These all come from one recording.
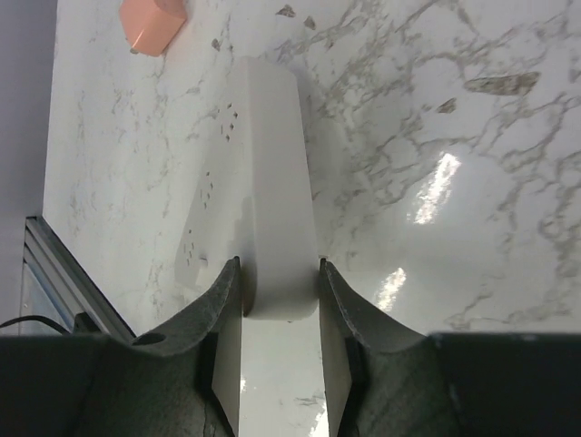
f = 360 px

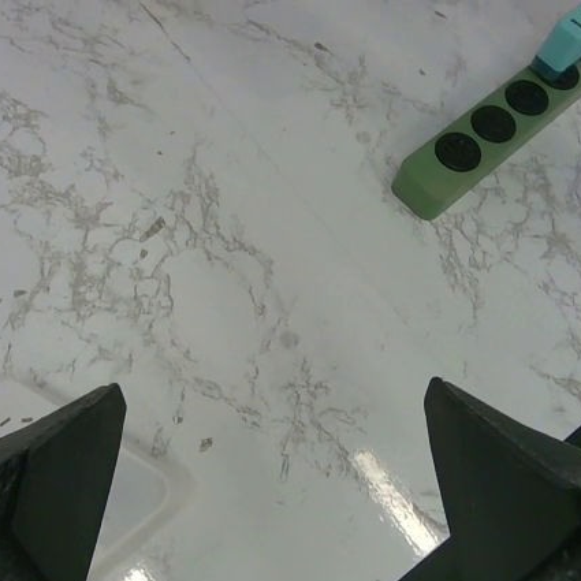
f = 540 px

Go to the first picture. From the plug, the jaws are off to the right as seen in the photo.
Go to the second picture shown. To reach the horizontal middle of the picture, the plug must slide left.
